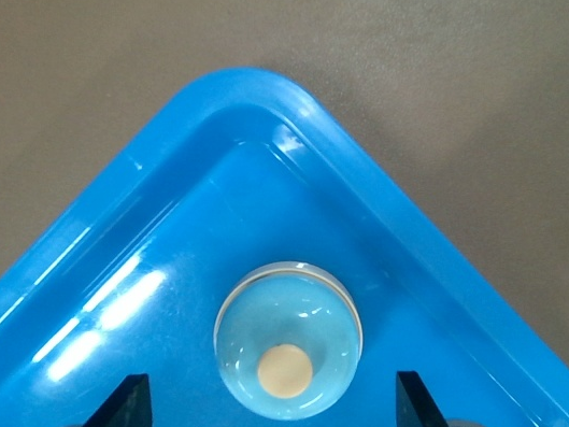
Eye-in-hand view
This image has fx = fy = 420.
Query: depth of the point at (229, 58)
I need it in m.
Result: ~0.182m
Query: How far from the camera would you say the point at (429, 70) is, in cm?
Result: ~17.9cm
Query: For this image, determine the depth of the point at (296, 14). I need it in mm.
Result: ~180mm
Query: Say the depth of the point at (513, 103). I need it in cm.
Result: ~17.8cm
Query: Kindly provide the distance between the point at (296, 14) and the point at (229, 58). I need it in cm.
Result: ~3.4cm
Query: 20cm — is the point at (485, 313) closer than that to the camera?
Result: yes
